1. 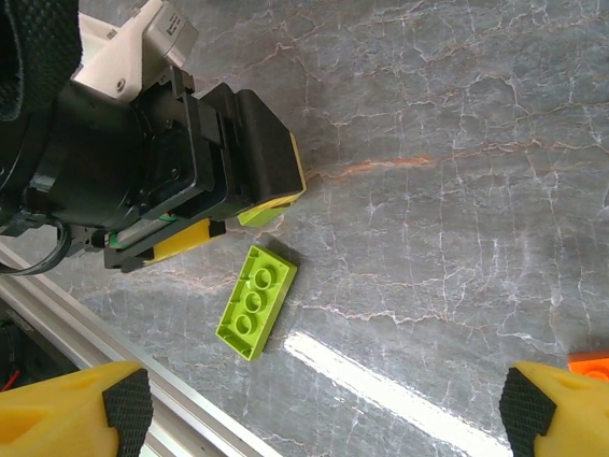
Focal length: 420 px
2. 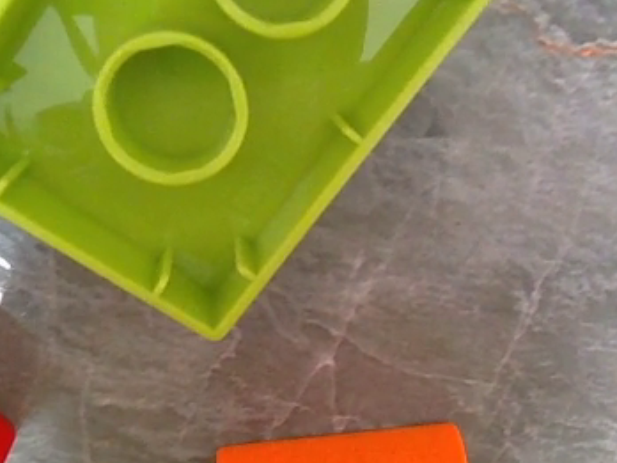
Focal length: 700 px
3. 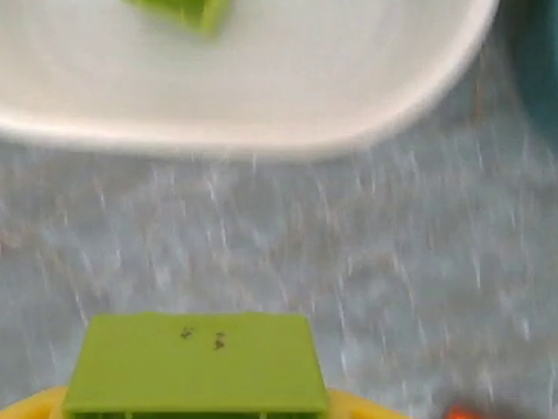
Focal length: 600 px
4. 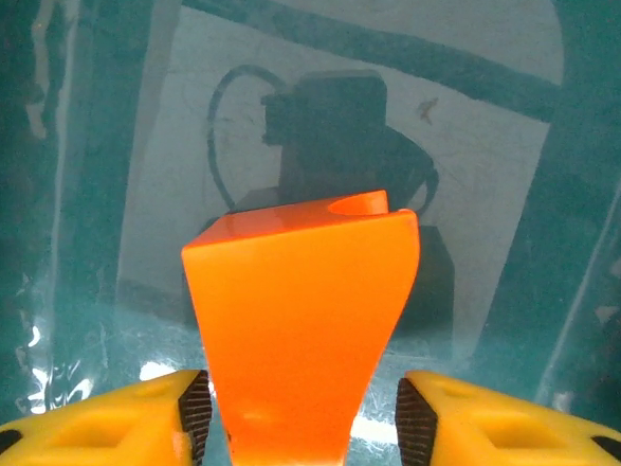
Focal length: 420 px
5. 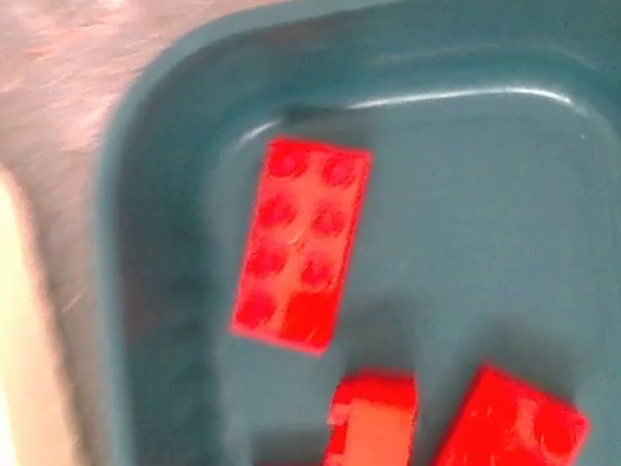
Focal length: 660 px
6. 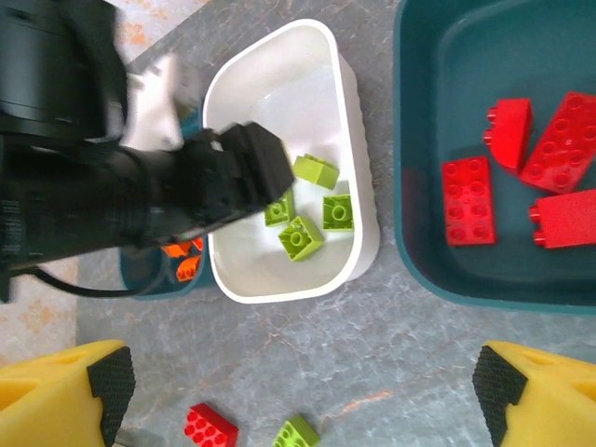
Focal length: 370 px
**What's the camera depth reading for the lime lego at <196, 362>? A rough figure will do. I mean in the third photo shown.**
about 8cm

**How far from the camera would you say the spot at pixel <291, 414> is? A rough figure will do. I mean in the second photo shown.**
about 9cm

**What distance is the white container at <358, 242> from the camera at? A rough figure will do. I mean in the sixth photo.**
about 26cm

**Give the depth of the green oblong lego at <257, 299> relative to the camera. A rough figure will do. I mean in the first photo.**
about 26cm

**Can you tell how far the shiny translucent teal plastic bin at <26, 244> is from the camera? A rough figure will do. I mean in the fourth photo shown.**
about 10cm

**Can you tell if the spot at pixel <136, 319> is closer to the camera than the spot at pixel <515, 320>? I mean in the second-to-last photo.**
yes

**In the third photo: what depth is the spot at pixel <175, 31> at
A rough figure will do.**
about 21cm

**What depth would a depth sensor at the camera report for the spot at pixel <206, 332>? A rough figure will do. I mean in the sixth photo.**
about 44cm

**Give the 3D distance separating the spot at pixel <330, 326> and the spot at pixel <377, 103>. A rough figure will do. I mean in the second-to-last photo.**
about 8cm

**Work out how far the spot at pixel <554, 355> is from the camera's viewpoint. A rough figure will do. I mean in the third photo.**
about 22cm

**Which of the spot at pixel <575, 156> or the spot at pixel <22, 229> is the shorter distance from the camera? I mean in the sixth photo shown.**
the spot at pixel <22, 229>

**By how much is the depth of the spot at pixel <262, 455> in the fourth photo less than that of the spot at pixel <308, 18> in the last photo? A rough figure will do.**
33cm

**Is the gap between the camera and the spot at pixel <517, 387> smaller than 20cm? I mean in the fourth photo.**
yes

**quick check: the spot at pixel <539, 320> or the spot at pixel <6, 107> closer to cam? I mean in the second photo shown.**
the spot at pixel <6, 107>

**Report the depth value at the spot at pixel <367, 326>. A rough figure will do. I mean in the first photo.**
about 23cm

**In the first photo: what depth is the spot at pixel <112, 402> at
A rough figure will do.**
about 8cm

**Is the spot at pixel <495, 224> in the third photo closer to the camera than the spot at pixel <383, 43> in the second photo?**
no

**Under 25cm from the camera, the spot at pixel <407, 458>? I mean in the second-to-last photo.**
yes

